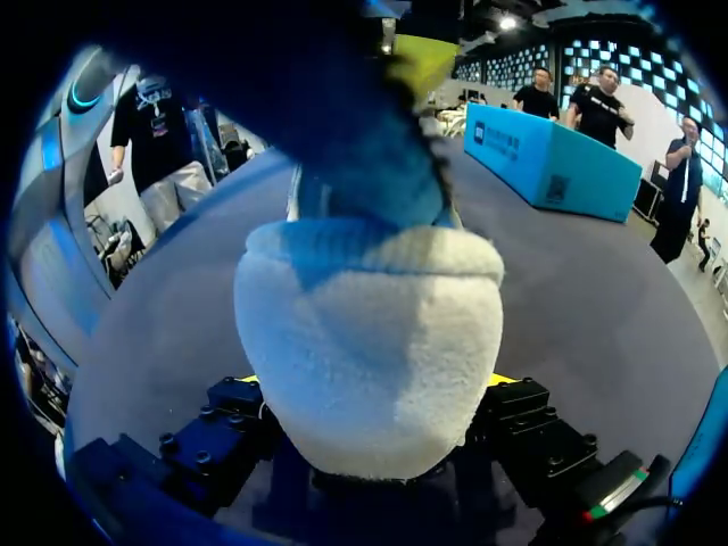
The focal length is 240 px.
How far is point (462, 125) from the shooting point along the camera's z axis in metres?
2.081

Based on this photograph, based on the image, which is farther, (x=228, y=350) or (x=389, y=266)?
(x=228, y=350)

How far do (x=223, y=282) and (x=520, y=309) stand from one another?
26.8cm

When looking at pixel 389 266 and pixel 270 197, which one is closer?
pixel 389 266

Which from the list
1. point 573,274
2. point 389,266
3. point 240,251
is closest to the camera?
point 389,266

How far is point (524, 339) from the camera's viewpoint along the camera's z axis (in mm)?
147

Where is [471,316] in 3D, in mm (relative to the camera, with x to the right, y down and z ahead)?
(22, 9, 54)

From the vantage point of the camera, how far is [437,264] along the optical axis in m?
0.053

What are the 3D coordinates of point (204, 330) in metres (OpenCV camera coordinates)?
(-0.146, 0.042, 0.157)

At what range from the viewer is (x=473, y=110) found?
1.441ft

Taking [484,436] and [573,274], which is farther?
[573,274]

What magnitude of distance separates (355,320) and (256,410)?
0.048m

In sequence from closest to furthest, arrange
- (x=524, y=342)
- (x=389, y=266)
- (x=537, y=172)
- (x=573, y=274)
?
1. (x=389, y=266)
2. (x=524, y=342)
3. (x=573, y=274)
4. (x=537, y=172)

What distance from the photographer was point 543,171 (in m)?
0.265

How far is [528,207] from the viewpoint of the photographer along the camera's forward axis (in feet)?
0.995

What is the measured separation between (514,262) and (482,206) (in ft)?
0.398

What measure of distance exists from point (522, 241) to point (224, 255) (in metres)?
0.342

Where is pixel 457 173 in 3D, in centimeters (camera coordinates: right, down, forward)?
(14.7, -19.9, 40.1)

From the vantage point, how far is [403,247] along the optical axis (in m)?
0.051

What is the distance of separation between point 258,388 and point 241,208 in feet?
1.133

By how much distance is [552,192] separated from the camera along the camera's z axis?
28.1 cm

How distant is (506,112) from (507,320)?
0.392 meters

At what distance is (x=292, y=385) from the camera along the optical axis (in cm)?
5.6
